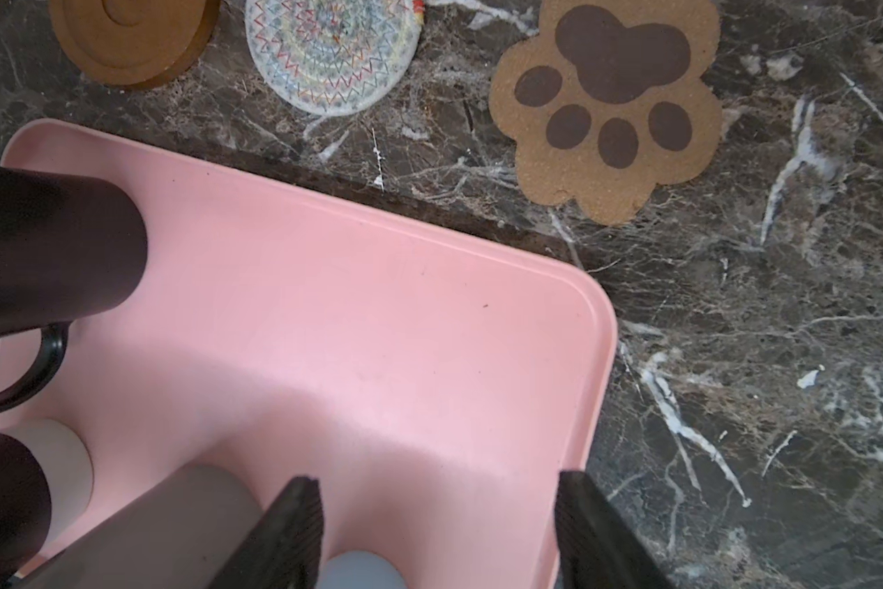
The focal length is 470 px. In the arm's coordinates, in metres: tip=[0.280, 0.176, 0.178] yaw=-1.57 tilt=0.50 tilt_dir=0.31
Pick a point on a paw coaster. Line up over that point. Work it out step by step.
Paw coaster: pixel (610, 85)
Where the gripper would land: (489, 337)
Offset right in the picture ≈ 0.062 m
Offset up in the picture ≈ 0.125 m
Picture right, in the arm's axes = (cos(yaw), sin(yaw)) = (cos(-1.57), sin(-1.57)) = (0.001, -1.000)
Picture up, in the arm's axes = (-sin(yaw), cos(yaw)) = (1.000, 0.001)
Move = offset right × picture right + offset up × picture up = 0.062 × (0.001, -1.000) + 0.125 × (1.000, 0.001) = (0.125, -0.062) m
Target = tip + move = (0.280, 0.176) + (0.125, -0.062) = (0.405, 0.114) m
Length of the move = √(0.125² + (-0.062)²) = 0.140 m
Lined up before the move (within 0.02 m)? 0.140 ≥ 0.02, so no
